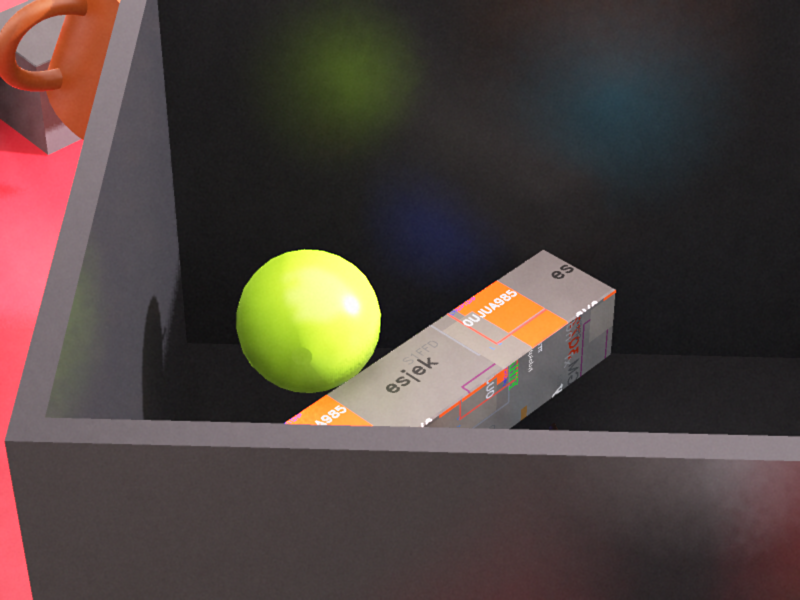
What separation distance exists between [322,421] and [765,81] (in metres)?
0.250

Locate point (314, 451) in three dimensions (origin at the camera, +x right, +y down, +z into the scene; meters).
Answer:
(-0.027, 0.048, 0.590)

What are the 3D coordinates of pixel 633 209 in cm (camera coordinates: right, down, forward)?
(11.0, -4.3, 88.9)

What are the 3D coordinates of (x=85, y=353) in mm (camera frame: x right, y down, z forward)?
(-112, 19, 668)

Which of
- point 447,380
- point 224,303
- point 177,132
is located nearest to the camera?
point 447,380

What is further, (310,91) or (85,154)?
(310,91)

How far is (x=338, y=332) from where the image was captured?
793mm

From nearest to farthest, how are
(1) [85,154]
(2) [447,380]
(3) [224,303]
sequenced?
1. (1) [85,154]
2. (2) [447,380]
3. (3) [224,303]

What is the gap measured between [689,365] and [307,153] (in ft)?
0.736

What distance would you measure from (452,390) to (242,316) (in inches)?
3.76

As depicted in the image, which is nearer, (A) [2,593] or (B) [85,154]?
(B) [85,154]

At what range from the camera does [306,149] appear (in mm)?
871

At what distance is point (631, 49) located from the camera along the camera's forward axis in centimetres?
83.1

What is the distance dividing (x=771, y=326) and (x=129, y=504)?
0.427 m

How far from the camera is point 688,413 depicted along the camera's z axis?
0.916 m

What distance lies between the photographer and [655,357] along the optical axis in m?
0.947

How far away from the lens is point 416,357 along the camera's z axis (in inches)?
32.49

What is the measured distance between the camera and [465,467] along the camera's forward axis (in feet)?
1.946

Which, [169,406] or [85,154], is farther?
[169,406]

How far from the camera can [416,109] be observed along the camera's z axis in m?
0.855

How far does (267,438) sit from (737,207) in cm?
36.6

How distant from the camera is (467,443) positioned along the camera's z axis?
1.942ft

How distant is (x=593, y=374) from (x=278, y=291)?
209 mm
